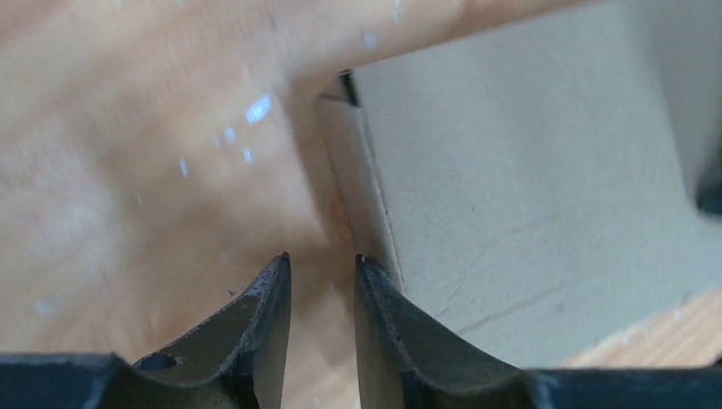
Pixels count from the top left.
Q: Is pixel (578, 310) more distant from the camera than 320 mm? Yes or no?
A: no
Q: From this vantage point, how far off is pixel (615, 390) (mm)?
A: 34 mm
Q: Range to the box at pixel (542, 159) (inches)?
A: 5.8 in
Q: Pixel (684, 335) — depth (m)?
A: 0.230 m
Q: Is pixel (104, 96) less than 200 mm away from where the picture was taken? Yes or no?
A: yes
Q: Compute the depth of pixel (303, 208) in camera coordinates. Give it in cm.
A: 14.9 cm
